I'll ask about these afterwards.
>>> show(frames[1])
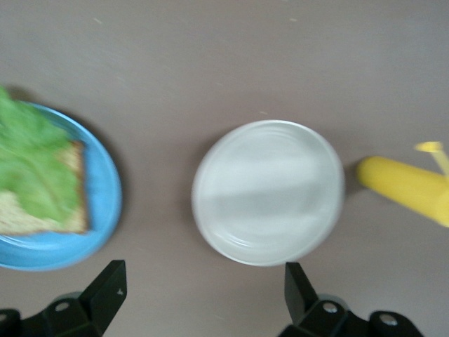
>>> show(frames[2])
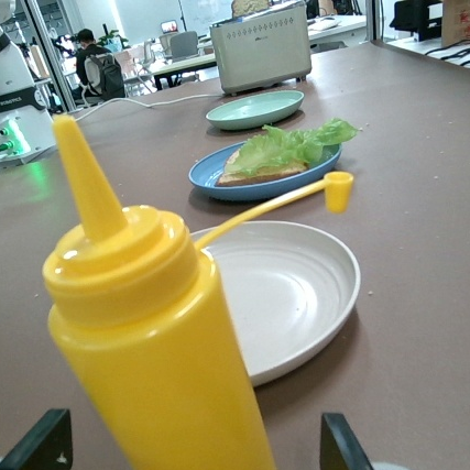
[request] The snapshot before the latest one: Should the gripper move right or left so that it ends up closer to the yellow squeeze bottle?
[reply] right
